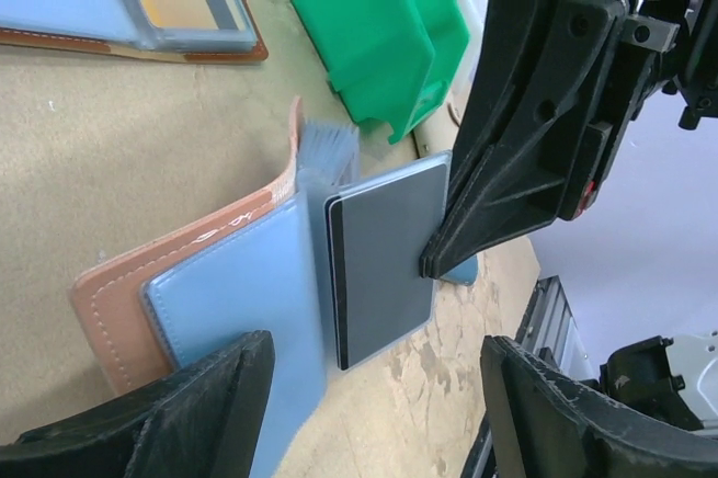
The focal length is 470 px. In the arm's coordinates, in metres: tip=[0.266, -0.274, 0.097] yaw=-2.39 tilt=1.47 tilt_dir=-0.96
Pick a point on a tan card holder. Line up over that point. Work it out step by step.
Tan card holder: at (130, 355)
Going straight down, the gripper lands at: (294, 367)
Error right in the picture ≈ -0.058 m
Error up in the picture ≈ -0.015 m (measured parallel to the ground, though from here the point appears above the landing spot)
Picture right, in the arm's axes = (cos(yaw), sin(yaw)) = (cos(-2.39), sin(-2.39)) = (-0.731, -0.683)
Picture up, in the arm's axes = (-sin(yaw), cos(yaw)) = (0.683, -0.731)
Move = error right × picture right + error up × picture up = -0.058 × (-0.731, -0.683) + (-0.015) × (0.683, -0.731) = (0.032, 0.051) m
Goal = tip + move = (0.266, -0.274) + (0.032, 0.051) = (0.298, -0.223) m
Distance to move = √(0.032² + 0.051²) = 0.060 m
Lined up before moving (within 0.02 m)? 0.060 ≥ 0.02, so no
